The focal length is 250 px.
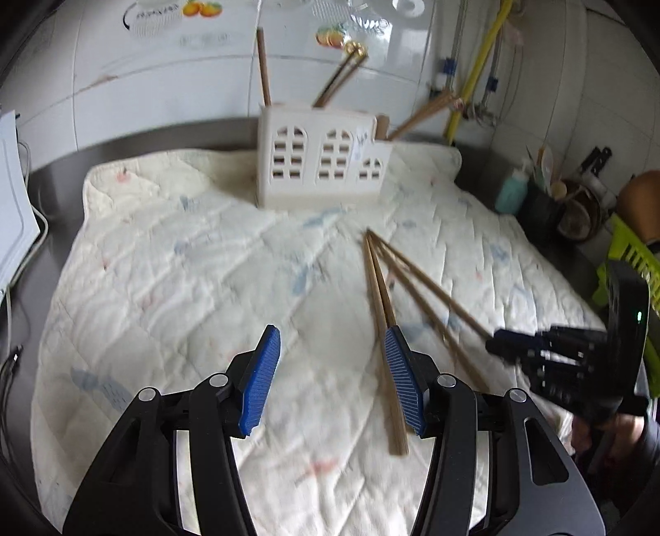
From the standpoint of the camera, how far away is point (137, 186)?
30.5 centimetres

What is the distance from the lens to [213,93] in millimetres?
304

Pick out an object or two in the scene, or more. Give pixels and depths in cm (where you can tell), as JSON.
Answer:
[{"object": "yellow hose", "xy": [479, 70]}, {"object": "green rack", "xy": [622, 234]}, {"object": "teal bottle", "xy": [512, 192], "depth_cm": 48.4}]

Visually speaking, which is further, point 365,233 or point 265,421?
point 365,233

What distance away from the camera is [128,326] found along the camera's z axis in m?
0.166

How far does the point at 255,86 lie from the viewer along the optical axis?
0.324 m

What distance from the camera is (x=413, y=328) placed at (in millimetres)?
219

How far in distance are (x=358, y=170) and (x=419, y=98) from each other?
283 millimetres

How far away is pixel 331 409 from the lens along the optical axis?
15.6 cm

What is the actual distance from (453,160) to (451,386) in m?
0.601

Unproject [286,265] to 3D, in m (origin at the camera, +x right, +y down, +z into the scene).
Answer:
(-0.048, -0.001, 0.259)

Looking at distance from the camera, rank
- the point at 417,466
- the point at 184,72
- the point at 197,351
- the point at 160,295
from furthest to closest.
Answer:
the point at 184,72 → the point at 160,295 → the point at 197,351 → the point at 417,466

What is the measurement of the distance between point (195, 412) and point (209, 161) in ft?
1.255

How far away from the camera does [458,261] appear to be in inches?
12.39

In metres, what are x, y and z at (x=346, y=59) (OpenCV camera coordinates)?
(0.016, -0.238, 0.221)

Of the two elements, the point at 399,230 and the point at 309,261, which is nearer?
the point at 309,261

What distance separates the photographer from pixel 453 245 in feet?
1.130

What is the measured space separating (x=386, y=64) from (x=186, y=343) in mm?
532
